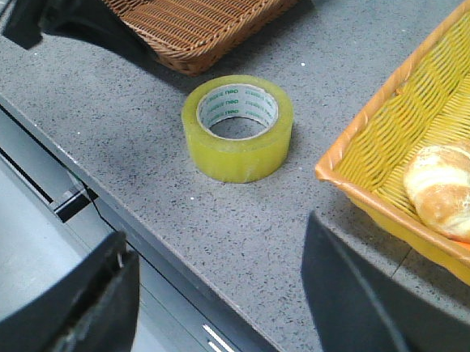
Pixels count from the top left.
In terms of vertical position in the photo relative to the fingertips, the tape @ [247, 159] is further up.
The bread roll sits 0.27 m from the gripper's fingertips.
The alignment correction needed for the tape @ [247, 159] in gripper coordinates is 0.03 m right and 0.07 m down.
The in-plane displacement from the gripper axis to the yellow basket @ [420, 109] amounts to 0.21 m right and 0.04 m down.
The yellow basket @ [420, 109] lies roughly 0.37 m from the fingertips.
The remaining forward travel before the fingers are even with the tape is 0.24 m.
